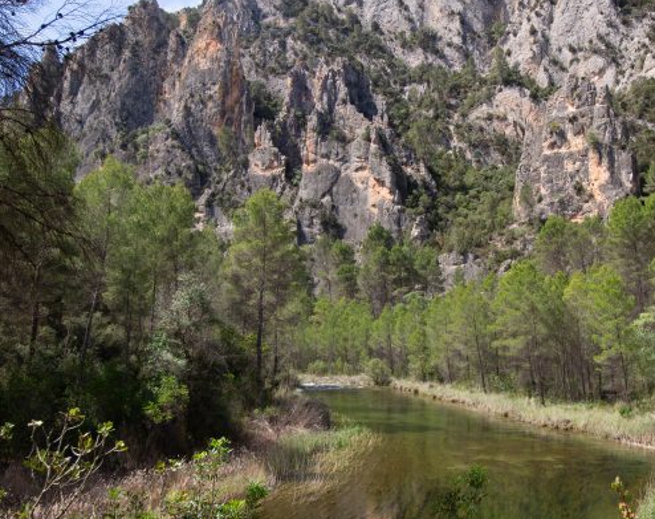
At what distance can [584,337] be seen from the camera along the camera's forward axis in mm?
33991

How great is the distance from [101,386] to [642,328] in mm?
24867

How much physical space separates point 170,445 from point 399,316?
144ft

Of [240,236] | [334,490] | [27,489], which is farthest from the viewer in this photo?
[240,236]

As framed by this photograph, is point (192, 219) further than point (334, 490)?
Yes

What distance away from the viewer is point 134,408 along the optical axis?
16.5 m

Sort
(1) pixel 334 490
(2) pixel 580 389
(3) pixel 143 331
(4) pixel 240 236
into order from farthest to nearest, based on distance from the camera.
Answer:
(2) pixel 580 389 → (4) pixel 240 236 → (3) pixel 143 331 → (1) pixel 334 490

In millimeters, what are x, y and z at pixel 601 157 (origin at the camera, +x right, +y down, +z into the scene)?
(38801, -14467, 74922)

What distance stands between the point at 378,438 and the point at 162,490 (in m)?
13.0

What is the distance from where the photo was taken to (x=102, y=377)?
16.8m

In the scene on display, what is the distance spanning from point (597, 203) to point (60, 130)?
265 feet

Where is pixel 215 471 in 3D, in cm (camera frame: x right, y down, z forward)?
(-108, 211, 575)

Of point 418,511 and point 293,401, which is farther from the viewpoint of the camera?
point 293,401

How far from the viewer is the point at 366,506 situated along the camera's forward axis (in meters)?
14.2

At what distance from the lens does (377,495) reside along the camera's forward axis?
15232 millimetres

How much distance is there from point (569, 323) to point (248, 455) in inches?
1017

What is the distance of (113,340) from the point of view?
21.3 m

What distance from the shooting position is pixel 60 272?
57.3 feet

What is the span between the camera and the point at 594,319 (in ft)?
100

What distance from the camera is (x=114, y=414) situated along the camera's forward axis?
53.0 feet

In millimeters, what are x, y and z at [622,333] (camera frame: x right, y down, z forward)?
(16046, 4048, 28512)

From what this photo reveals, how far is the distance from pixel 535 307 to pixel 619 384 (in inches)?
288

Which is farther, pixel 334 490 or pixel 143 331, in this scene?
pixel 143 331
